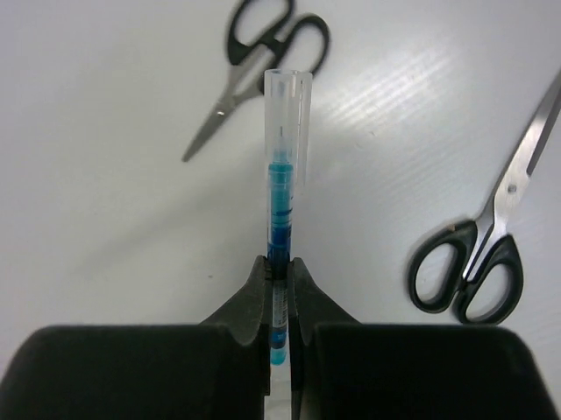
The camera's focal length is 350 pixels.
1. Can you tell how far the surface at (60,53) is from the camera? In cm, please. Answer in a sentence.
Looking through the camera, the surface at (60,53) is about 21.7 centimetres away.
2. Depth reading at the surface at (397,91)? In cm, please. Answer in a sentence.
Seen from the camera, the surface at (397,91) lies at a depth of 19.3 centimetres.
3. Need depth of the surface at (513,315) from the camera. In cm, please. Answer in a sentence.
Measured from the camera, the surface at (513,315) is 20.7 centimetres away.
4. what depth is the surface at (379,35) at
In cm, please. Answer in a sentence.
The depth at the surface at (379,35) is 18.9 centimetres.
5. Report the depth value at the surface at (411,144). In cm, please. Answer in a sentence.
From where the picture was taken, the surface at (411,144) is about 19.7 centimetres away.
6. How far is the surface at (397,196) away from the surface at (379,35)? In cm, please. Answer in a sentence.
The distance separating the surface at (397,196) and the surface at (379,35) is roughly 9.1 centimetres.
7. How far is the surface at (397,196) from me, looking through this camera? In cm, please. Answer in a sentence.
The depth of the surface at (397,196) is 20.4 centimetres.
